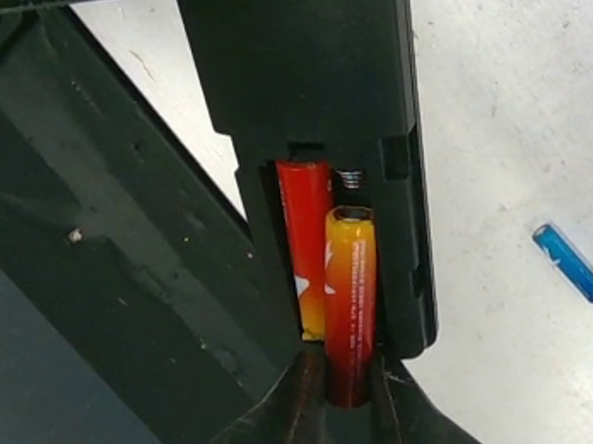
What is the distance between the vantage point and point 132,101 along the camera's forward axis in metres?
0.343

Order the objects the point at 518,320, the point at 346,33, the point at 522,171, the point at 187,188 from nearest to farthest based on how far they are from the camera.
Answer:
the point at 346,33
the point at 522,171
the point at 518,320
the point at 187,188

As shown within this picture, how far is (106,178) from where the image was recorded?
35.9 centimetres

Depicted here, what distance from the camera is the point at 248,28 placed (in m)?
0.111

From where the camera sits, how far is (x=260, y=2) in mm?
108

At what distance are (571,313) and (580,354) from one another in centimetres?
2.3

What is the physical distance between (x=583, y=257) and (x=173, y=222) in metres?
0.205

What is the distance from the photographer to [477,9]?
286 millimetres

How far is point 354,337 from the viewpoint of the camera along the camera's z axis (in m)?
0.137

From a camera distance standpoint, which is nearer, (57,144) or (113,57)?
(113,57)

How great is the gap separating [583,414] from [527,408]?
29 millimetres

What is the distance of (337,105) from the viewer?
11.4 cm

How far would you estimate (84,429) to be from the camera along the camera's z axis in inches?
16.50

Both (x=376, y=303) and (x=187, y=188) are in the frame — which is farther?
(x=187, y=188)

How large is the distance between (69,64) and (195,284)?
4.93 inches

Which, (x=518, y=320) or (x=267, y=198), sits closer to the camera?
(x=267, y=198)

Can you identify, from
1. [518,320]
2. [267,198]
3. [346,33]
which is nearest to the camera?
[346,33]

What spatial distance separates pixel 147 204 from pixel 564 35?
0.708 feet

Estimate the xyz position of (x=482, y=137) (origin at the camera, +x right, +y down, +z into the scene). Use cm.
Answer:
(8.4, -3.8, 30.1)

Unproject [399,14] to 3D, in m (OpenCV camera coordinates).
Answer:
(0.016, -0.032, 0.104)

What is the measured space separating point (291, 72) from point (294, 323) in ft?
0.198

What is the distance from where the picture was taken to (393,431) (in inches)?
3.60

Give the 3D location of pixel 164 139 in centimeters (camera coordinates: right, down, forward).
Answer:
(-6.4, -4.0, 34.5)
